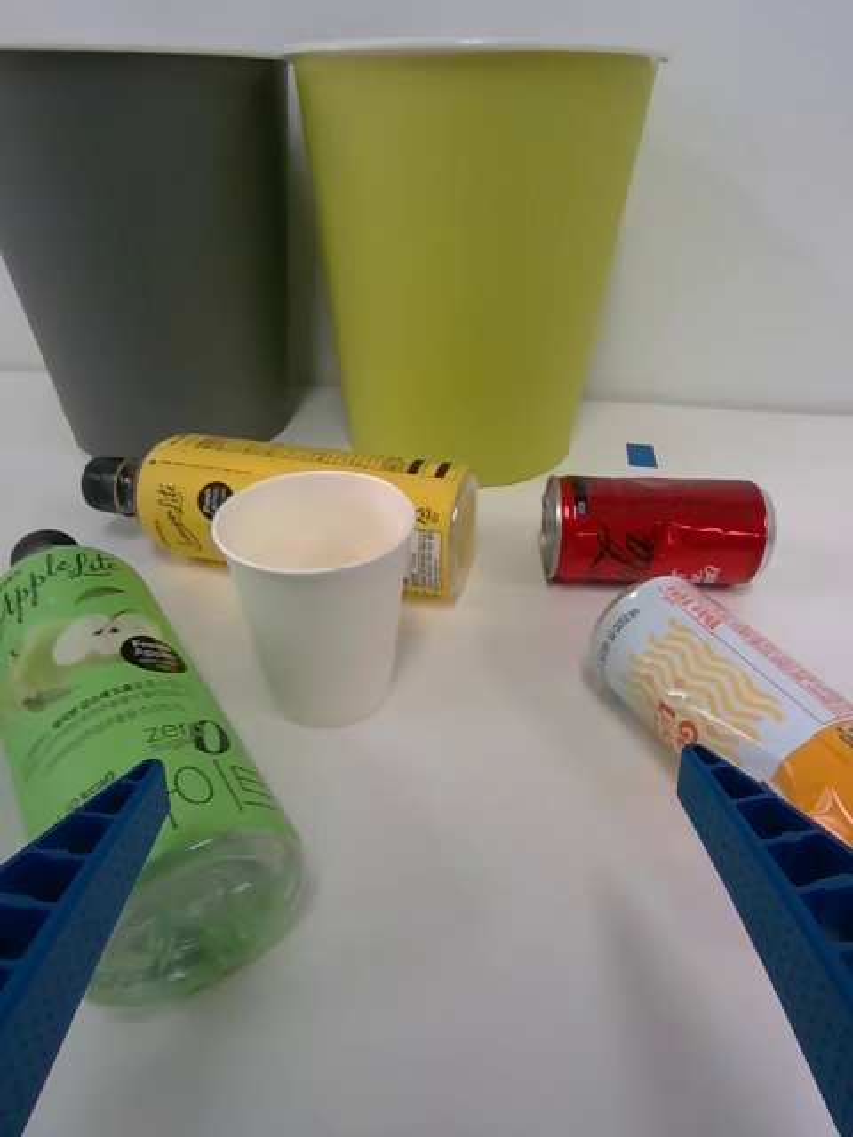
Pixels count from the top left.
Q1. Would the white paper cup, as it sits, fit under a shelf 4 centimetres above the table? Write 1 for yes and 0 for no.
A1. 0

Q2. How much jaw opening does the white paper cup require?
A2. about 6.1 centimetres

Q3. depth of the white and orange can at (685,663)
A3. about 24.1 centimetres

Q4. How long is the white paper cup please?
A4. about 9.7 centimetres

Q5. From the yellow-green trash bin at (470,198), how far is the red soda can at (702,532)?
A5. about 19.9 centimetres

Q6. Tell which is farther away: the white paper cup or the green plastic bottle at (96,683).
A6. the white paper cup

